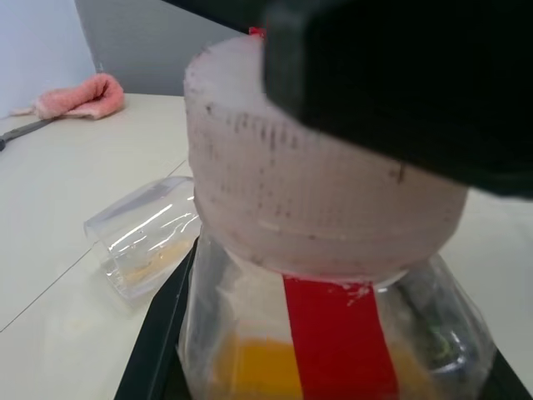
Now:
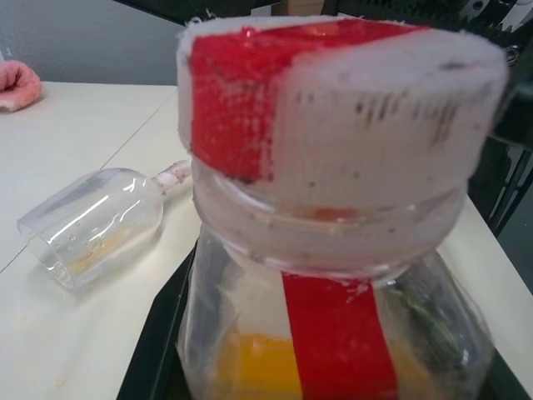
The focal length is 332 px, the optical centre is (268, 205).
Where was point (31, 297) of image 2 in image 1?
[89, 300]
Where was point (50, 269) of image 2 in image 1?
[108, 276]
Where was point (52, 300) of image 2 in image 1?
[107, 307]
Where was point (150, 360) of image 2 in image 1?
on the gripper
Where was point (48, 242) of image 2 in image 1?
[109, 248]
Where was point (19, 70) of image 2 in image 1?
[107, 82]
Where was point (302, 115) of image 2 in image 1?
hidden
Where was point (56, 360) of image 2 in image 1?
[103, 373]
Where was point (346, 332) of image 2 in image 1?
on the gripper
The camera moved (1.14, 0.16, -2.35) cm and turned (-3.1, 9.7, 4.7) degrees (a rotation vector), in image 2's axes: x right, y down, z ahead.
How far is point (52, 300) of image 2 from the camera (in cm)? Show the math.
Same point in image 1: (107, 307)
Lens distortion: small
Corrected for the turn = (107, 307) rotated by (3.1, -9.7, -4.7) degrees = (44, 313)
Disparity in y = 313 - 300 = 13 px
Pixels from centre = 313 - 205 = 108 px
Depth = (focal length * move down - pixels from centre * move ahead) / disparity = (332 * 0.16 - 108 * (-2.35)) / 13 = (53.12 - (-253.8)) / 13 = 306.92 / 13 = 23.6 cm
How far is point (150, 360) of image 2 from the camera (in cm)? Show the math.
Same point in image 1: it moves with the camera, so can't triangulate
Depth ≈ 6.1 cm
